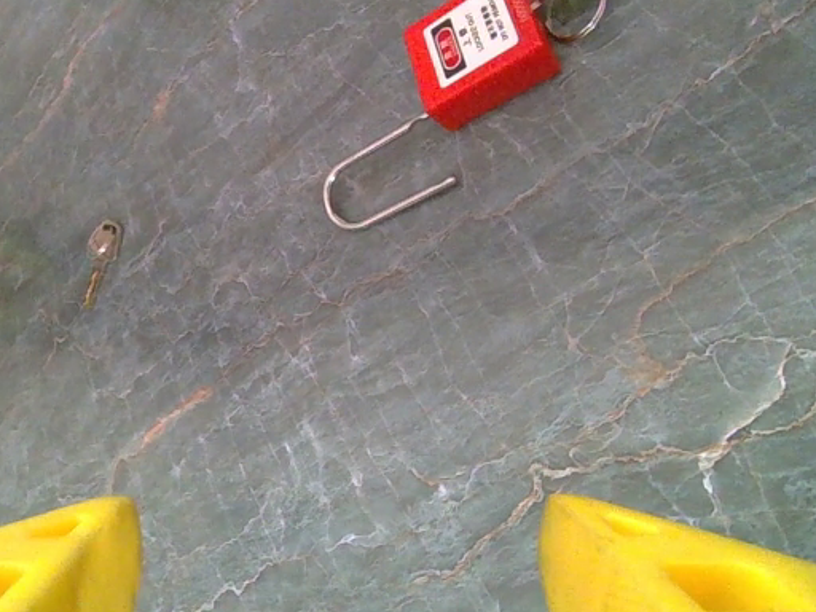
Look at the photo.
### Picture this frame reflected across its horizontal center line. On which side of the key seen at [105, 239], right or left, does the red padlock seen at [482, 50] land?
Right.

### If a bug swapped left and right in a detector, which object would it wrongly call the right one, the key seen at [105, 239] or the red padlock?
The key.

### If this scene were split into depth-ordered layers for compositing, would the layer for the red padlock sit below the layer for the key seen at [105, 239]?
No.

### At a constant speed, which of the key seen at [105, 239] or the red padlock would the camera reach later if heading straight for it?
The key.

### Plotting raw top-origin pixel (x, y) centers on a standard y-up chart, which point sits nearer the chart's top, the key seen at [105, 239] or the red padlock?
The key.

